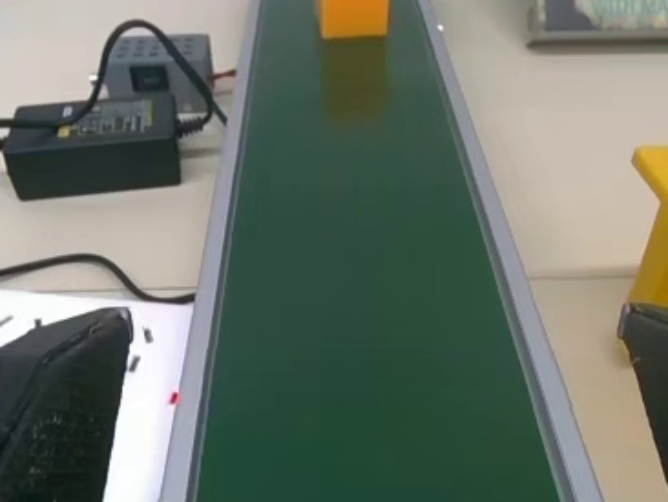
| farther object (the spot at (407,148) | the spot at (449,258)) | the spot at (407,148) |
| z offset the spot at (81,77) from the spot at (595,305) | 18.0 cm |
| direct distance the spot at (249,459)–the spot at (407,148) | 14.4 cm |
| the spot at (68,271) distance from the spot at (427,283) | 18.9 cm |
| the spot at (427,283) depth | 21.0 cm |
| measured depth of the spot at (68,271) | 32.7 cm |
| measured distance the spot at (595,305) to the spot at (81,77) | 36.0 cm |
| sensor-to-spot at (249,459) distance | 16.4 cm |
